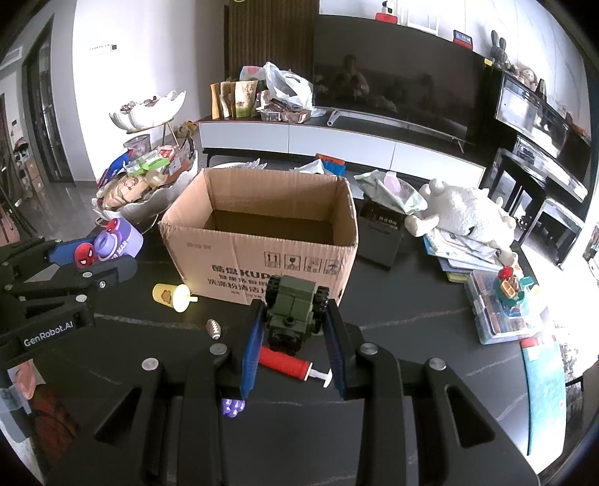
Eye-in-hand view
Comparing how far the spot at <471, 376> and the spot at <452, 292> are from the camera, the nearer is the spot at <471, 376>.
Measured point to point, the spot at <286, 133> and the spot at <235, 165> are 882mm apart.
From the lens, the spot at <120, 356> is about 250mm away.
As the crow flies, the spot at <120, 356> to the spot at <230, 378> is 338mm.
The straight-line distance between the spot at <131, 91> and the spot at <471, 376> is 2927mm.
